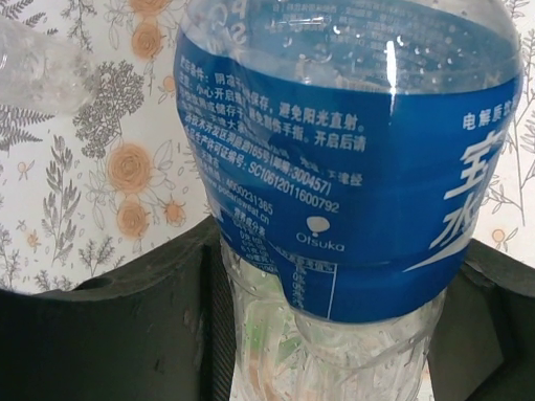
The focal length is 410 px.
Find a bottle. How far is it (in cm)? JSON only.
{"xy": [44, 73], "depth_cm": 29.1}
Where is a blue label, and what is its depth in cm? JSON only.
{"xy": [344, 191], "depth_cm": 6.8}
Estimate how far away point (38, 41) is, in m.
0.285
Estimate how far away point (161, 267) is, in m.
0.086
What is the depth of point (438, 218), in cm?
7.6
